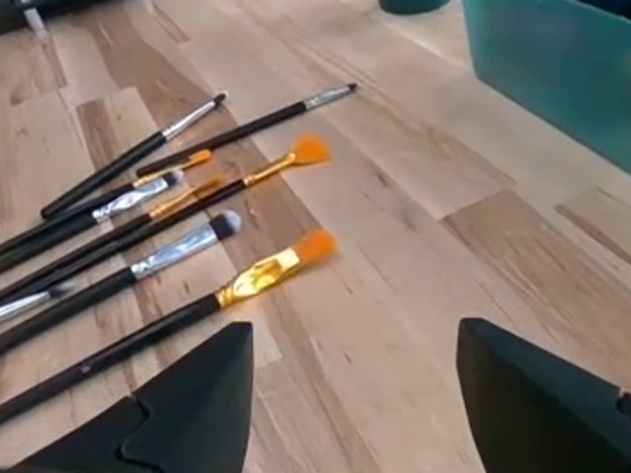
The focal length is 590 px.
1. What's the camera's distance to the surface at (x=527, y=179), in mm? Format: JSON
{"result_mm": 269}
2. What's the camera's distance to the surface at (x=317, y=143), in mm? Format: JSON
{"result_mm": 317}
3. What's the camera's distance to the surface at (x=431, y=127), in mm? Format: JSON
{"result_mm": 314}
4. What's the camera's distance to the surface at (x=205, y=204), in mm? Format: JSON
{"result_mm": 292}
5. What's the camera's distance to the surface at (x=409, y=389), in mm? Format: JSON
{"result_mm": 197}
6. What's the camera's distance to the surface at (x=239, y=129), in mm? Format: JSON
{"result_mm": 338}
